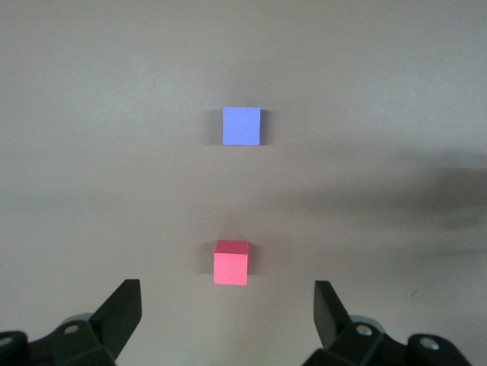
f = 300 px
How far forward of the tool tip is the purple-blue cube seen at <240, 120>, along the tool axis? Approx. 0.329 meters.
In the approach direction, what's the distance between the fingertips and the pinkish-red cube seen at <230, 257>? Approx. 0.366 meters.
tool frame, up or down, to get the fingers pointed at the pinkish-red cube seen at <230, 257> Down.
